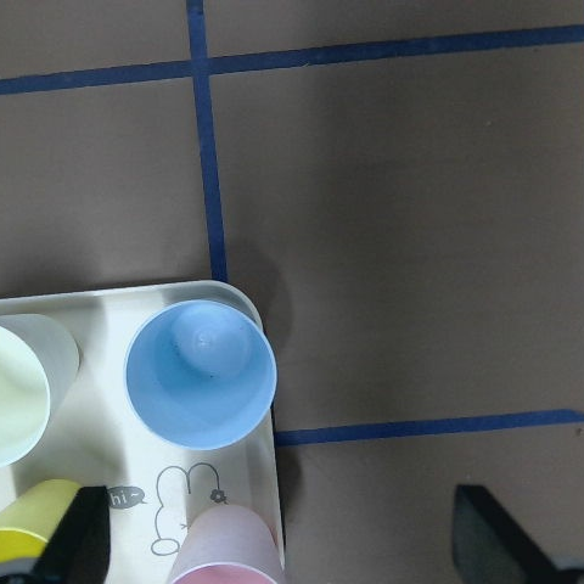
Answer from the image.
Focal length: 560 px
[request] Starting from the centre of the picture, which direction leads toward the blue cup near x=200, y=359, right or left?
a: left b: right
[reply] a: left
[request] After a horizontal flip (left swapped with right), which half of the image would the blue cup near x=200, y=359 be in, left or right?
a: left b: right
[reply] b: right
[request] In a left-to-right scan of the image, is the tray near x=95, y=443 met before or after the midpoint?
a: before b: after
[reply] a: before
